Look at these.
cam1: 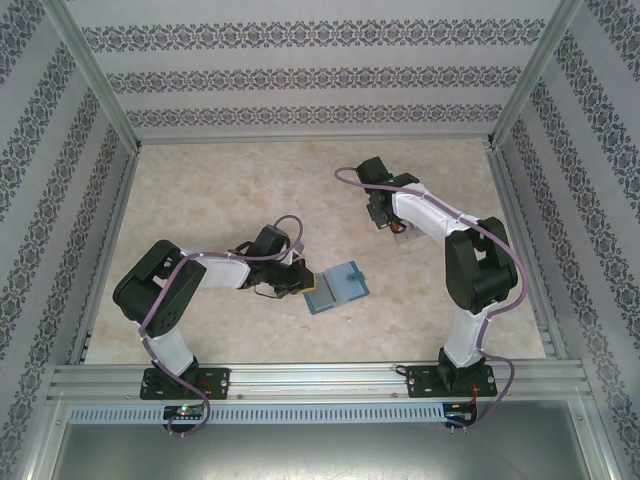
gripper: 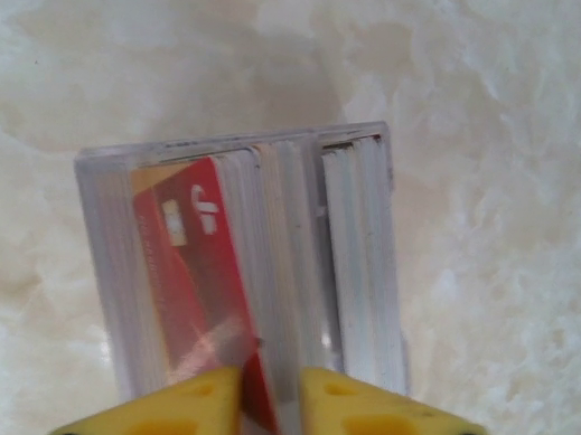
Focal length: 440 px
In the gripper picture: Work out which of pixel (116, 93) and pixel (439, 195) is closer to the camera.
pixel (116, 93)
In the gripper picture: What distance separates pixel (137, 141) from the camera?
approx. 6.1 in
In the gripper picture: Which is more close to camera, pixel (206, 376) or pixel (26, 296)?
pixel (206, 376)
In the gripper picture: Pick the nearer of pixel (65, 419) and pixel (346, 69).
pixel (65, 419)
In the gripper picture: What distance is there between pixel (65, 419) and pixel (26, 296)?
approx. 1.8 in
